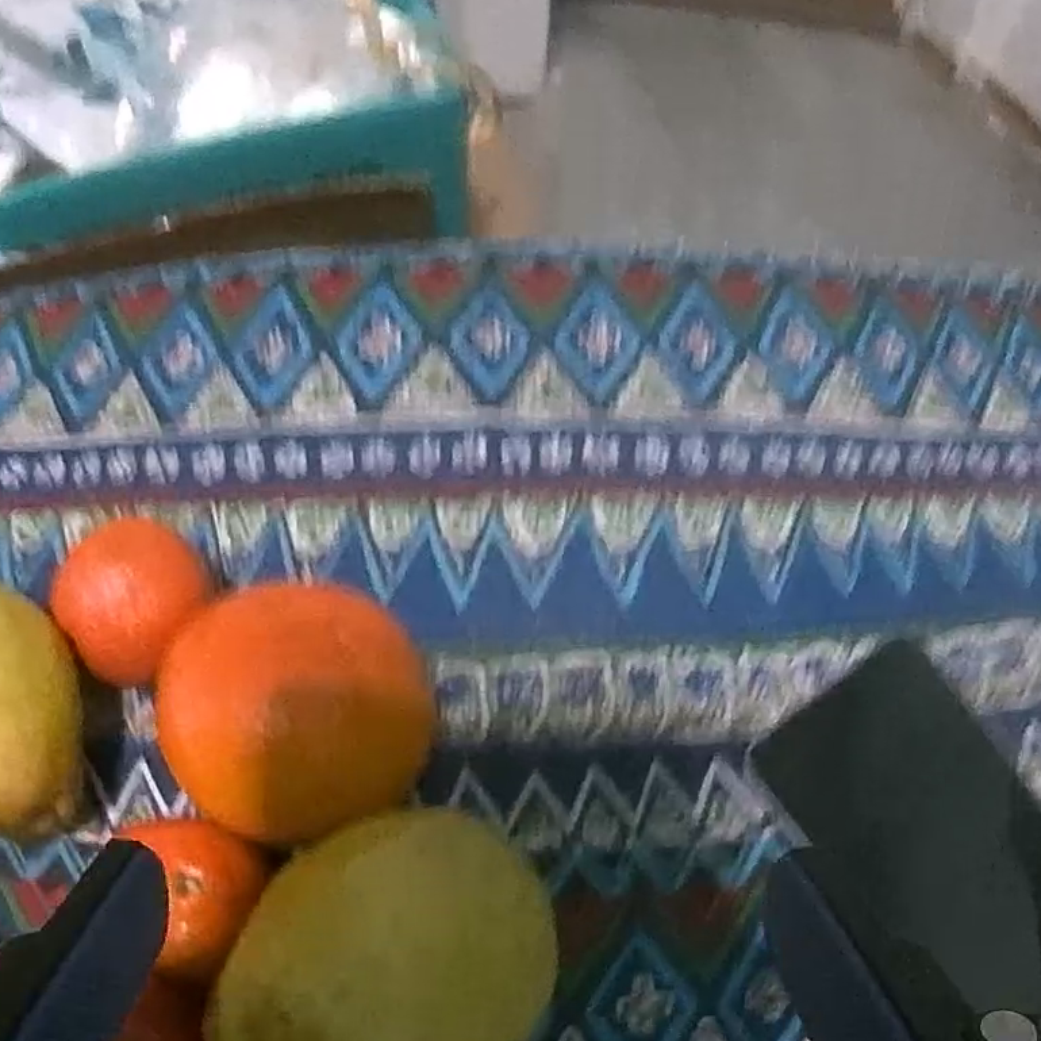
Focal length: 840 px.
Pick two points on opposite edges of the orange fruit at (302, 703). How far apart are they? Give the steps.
Real size ≈ 6.3 cm
Endpoints: (168, 759), (419, 656)
Size in pixels = √((419 − 168)² + (759 − 656)²) = 271 px
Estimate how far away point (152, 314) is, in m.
0.270
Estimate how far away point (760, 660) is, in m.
0.236
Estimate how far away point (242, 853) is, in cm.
18.3
